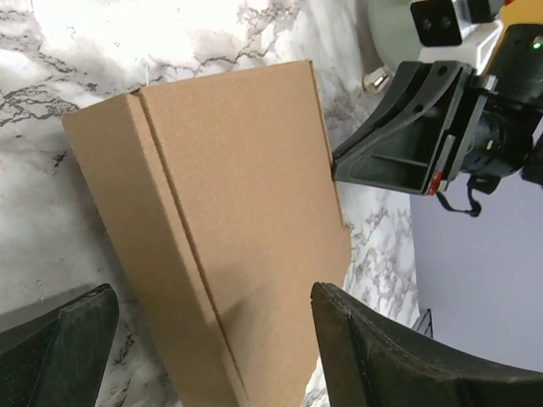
claw tip to the box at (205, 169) distance: 0.046 metres
